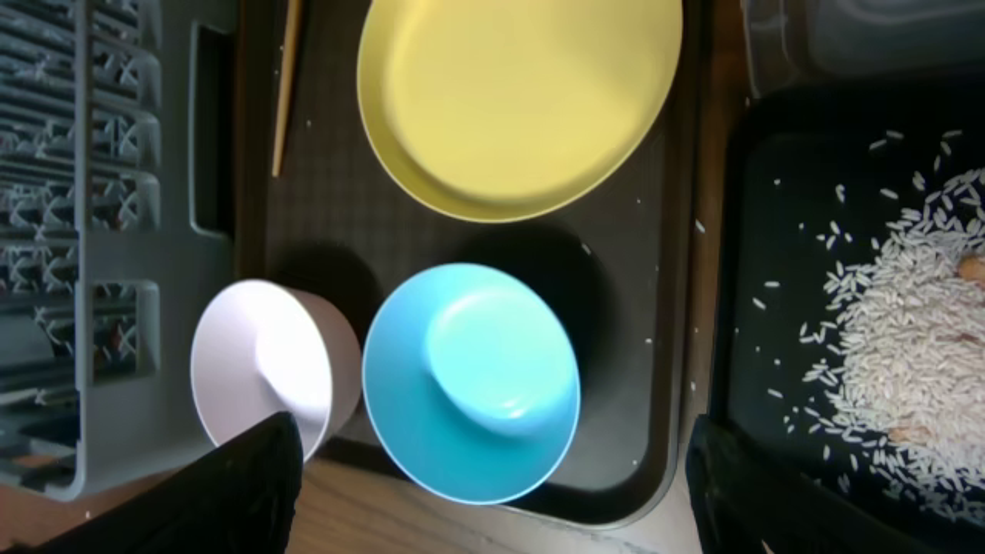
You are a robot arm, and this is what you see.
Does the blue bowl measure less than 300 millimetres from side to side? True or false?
True.
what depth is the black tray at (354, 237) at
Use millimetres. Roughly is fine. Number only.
332
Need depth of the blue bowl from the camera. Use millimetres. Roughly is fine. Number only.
297
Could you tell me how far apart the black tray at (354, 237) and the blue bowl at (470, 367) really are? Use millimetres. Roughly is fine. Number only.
117
